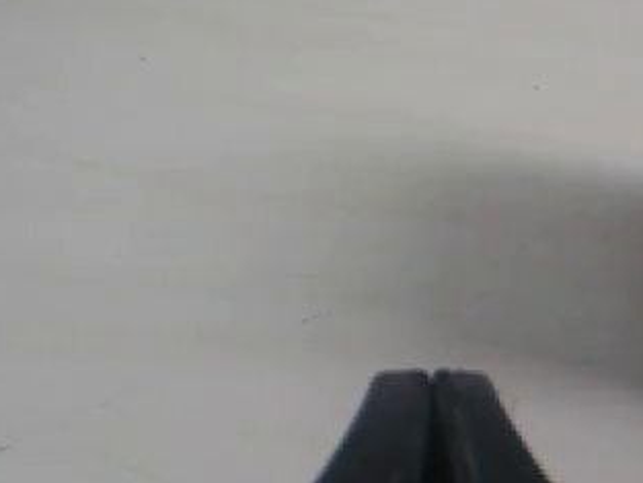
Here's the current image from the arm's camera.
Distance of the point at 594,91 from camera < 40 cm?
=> nope
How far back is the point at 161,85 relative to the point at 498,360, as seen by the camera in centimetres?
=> The distance from the camera to the point at 161,85 exceeds that to the point at 498,360 by 13.4 cm.
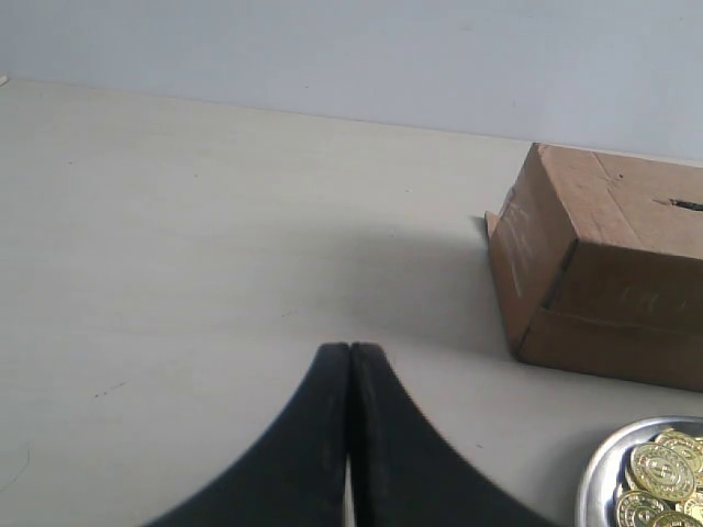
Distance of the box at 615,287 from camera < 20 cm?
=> nope
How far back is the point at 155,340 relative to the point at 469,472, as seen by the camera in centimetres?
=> The distance from the camera to the point at 155,340 exceeds that to the point at 469,472 by 27.4 cm.
